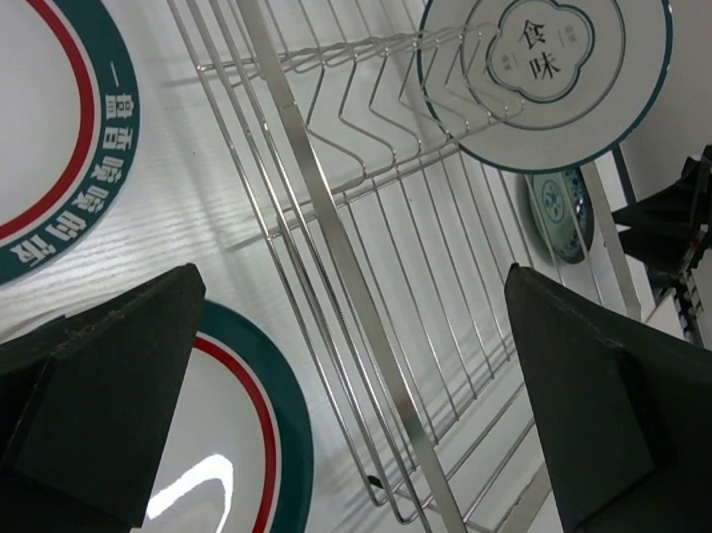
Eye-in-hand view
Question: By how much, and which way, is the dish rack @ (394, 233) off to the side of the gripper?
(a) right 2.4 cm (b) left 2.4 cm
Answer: a

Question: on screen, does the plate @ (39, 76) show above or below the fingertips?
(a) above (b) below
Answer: a

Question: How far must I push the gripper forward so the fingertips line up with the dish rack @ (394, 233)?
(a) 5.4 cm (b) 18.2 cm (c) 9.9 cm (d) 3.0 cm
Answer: b

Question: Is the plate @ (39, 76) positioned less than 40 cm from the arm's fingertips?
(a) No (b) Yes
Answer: b

